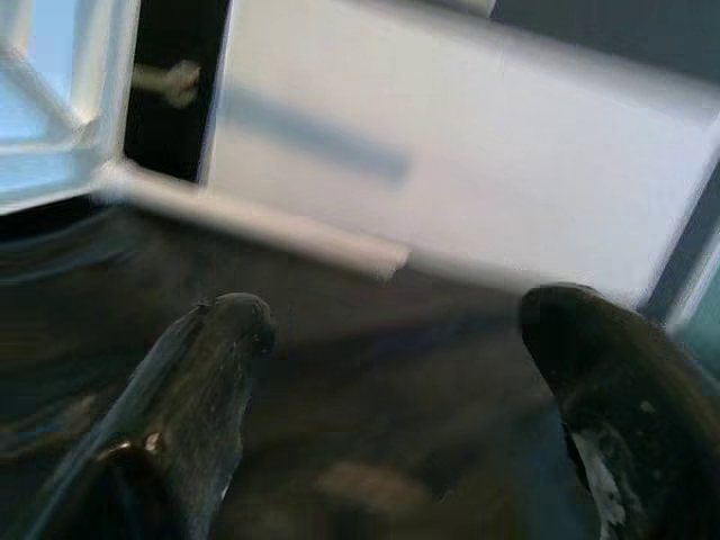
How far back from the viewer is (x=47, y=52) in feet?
1.260

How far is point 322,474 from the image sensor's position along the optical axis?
0.224 m

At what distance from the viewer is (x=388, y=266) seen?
1.884 ft

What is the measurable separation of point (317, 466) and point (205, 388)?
0.602ft

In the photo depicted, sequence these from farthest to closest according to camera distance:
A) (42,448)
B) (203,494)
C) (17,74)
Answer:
(17,74), (42,448), (203,494)

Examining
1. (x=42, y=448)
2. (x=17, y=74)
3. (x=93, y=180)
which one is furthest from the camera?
(x=93, y=180)

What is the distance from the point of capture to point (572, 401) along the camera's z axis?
8.0cm

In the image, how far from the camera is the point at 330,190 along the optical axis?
747 mm

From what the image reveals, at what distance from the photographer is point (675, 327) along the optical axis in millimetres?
828

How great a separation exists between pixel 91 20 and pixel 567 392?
522 mm

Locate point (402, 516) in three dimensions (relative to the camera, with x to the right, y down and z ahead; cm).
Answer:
(1.9, 11.8, 21.0)

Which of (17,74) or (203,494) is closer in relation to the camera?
(203,494)

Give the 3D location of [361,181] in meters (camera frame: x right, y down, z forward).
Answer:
(0.001, -0.133, 0.744)

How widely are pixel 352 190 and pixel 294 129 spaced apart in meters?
0.133

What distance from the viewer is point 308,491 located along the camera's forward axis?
0.211 meters

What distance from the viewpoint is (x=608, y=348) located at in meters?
0.072

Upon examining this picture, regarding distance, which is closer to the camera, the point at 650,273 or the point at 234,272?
the point at 234,272

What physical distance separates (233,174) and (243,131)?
0.237ft

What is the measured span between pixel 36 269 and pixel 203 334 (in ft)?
1.107

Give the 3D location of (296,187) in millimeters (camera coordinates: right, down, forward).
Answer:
(-106, -124, 746)

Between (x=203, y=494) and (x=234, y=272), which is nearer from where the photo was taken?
(x=203, y=494)

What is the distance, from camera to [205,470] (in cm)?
6.7

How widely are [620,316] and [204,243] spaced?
0.485 metres
